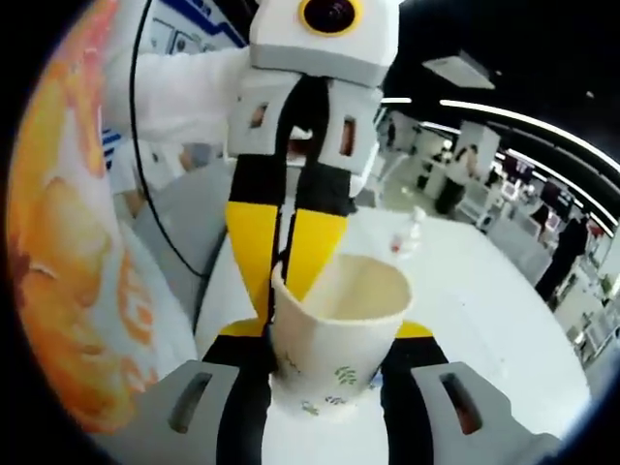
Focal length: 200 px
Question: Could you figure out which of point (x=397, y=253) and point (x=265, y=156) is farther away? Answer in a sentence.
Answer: Of point (x=397, y=253) and point (x=265, y=156), the more distant from the viewpoint is point (x=397, y=253).

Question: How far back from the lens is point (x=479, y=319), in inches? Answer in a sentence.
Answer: Seen from the camera, point (x=479, y=319) lies at a depth of 14.4 inches.

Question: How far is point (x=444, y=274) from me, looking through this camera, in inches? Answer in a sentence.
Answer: The z-distance from the camera to point (x=444, y=274) is 20.1 inches.

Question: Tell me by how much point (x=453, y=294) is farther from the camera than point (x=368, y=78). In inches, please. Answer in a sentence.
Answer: Behind point (x=368, y=78), at a greater camera distance, sits point (x=453, y=294), by 13.9 inches.

